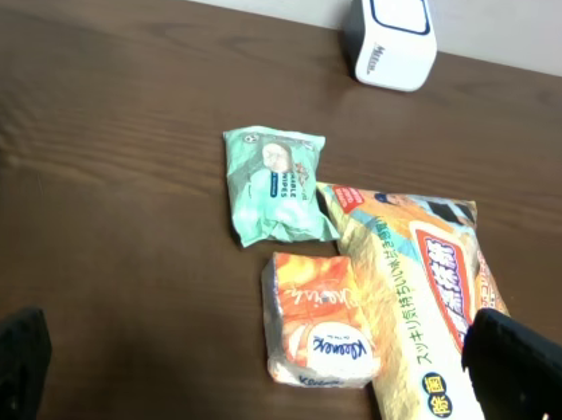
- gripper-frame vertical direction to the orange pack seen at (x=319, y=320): down
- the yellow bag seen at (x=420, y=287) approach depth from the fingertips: 4.6 in
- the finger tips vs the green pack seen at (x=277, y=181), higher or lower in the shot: lower
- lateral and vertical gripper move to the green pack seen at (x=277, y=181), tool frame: right 0.6 in / down 2.5 in
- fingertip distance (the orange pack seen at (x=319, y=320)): 6.0 in
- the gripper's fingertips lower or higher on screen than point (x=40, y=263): lower
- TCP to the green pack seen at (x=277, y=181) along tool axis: 7.9 in
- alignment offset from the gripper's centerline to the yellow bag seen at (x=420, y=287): right 3.6 in / down 3.4 in
